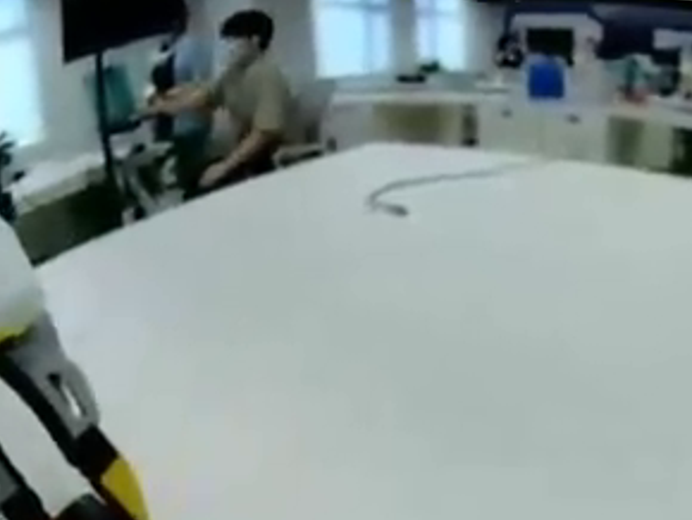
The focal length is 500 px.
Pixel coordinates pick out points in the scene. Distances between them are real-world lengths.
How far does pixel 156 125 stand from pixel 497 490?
7.620 feet

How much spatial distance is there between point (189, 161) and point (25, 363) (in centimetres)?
229.2

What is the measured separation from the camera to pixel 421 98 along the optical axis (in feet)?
9.692

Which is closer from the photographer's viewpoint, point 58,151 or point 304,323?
point 304,323

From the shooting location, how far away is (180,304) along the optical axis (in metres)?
0.523

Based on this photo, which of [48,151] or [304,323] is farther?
[48,151]

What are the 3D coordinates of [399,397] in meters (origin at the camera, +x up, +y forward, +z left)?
(-0.093, 0.334, -0.035)

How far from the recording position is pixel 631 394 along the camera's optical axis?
0.296 meters

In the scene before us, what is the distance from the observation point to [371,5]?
4.557m

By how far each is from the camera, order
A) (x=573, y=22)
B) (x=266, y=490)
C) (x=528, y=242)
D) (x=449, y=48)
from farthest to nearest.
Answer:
1. (x=449, y=48)
2. (x=573, y=22)
3. (x=528, y=242)
4. (x=266, y=490)

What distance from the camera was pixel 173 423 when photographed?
33.4cm

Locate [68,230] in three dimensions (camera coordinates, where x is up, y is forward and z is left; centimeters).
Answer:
(17.0, 202.6, 124.9)

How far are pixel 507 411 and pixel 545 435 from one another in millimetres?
33

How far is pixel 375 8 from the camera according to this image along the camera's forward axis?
4.592m

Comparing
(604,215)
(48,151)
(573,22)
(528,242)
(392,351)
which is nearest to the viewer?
(392,351)

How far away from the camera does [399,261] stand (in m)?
0.559

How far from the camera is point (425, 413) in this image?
0.313 meters

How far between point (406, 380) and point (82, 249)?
0.678 meters

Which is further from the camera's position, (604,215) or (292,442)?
(604,215)

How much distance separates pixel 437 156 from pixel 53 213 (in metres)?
1.732

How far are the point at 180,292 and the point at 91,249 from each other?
345mm

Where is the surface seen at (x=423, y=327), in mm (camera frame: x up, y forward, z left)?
(-57, 417, -64)

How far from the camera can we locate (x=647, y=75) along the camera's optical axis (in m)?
3.609
